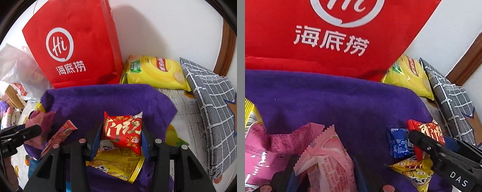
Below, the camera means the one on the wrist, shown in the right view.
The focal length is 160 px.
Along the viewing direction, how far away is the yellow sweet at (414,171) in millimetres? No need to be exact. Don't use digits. One hundred eighty millimetres
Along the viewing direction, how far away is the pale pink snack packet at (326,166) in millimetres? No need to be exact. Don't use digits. Ninety-two millimetres
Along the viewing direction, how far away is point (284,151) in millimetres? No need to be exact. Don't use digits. One hundred four millimetres
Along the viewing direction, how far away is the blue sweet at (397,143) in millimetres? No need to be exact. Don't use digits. Two hundred twenty-eight millimetres
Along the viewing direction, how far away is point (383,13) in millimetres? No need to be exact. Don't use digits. One hundred seventy-seven millimetres
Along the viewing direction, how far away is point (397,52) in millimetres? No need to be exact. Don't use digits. Two hundred thirty-three millimetres
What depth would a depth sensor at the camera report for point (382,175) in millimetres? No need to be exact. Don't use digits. One hundred ninety-seven millimetres
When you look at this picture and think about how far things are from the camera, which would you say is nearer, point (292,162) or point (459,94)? Point (292,162)
